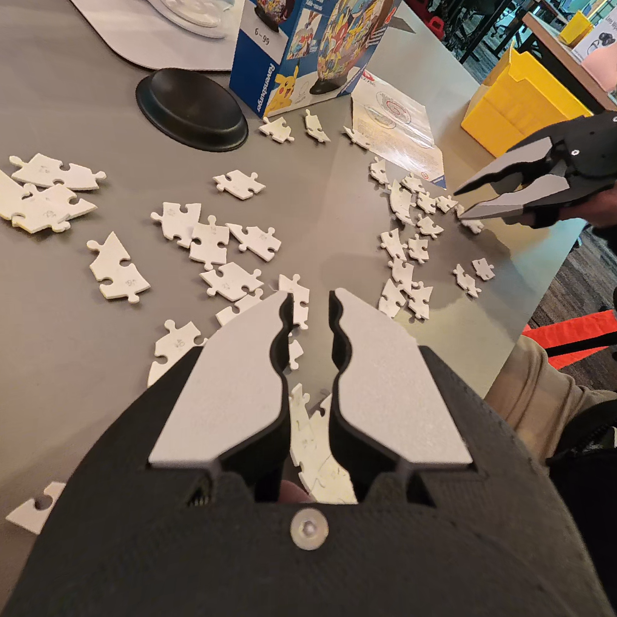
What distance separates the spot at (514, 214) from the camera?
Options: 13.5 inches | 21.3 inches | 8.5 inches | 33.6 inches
13.5 inches
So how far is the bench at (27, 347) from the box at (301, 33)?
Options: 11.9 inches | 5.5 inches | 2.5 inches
11.9 inches
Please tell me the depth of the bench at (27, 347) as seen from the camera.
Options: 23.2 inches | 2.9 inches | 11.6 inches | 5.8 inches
5.8 inches
